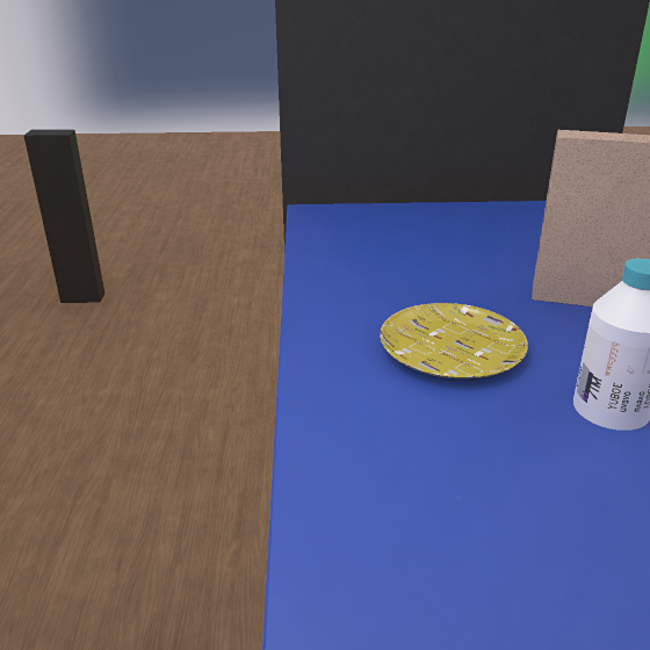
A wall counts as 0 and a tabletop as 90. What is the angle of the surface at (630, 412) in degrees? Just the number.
1
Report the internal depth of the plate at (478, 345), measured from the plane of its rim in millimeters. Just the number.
11
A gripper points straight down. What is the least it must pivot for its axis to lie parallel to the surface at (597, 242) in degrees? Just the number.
0
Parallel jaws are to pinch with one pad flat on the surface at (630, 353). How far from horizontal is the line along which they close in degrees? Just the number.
0
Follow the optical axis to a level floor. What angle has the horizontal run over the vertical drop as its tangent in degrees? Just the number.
60
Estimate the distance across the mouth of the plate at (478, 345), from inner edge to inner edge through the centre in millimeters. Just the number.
139
